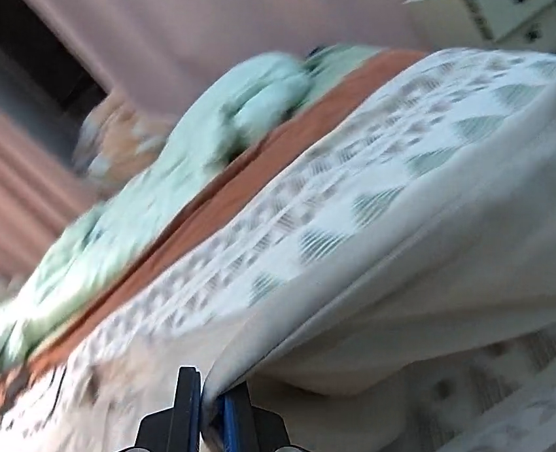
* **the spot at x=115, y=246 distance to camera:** 98 cm
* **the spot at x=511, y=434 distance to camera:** 19 cm
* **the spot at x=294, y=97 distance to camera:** 96 cm
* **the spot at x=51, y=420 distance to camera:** 57 cm
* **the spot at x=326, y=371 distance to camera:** 12 cm
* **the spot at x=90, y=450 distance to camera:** 42 cm
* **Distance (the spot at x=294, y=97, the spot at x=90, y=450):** 86 cm
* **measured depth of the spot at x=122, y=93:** 119 cm
